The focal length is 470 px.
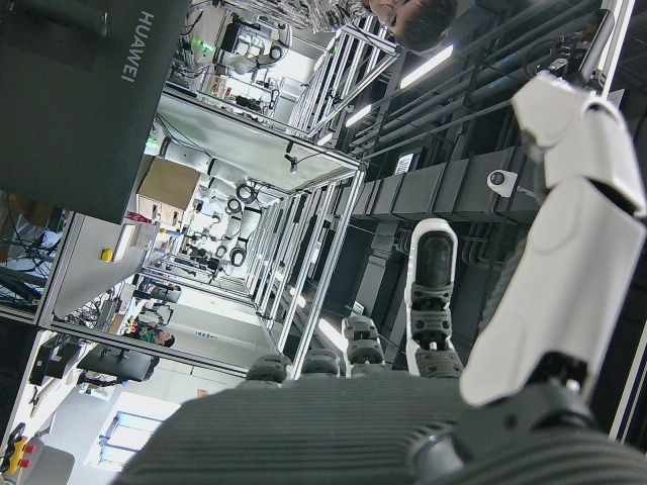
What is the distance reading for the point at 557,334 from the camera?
0.077 meters

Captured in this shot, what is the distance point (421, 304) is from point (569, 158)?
12.2 centimetres

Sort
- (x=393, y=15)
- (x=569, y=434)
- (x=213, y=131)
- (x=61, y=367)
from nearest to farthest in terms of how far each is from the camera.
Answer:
1. (x=569, y=434)
2. (x=393, y=15)
3. (x=61, y=367)
4. (x=213, y=131)

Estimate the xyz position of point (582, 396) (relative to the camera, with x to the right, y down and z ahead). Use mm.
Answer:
(42, 24, 75)

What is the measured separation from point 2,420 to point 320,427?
8.308 ft

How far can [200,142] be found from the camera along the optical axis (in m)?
2.770

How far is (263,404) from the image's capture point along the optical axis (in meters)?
0.092

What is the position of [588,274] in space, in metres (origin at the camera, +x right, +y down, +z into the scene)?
(0.044, 0.005, 0.078)

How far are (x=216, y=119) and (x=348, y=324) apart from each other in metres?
2.167

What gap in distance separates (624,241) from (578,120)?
0.026 meters

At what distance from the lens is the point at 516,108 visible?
4.18 inches

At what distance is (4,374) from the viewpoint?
205.6cm

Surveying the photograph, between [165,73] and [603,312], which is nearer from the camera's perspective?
[603,312]

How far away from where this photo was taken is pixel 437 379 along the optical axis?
10.1cm

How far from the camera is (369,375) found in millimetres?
101

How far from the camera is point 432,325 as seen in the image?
0.196 metres

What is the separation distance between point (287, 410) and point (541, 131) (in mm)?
76

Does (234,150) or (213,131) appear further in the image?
(234,150)

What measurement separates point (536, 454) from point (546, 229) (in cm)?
3.9

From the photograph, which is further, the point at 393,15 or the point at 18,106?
the point at 393,15

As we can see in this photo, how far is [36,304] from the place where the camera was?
2.074 meters

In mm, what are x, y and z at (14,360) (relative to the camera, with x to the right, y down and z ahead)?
(-1365, 503, 2053)

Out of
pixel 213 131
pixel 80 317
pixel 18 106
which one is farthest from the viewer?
pixel 80 317
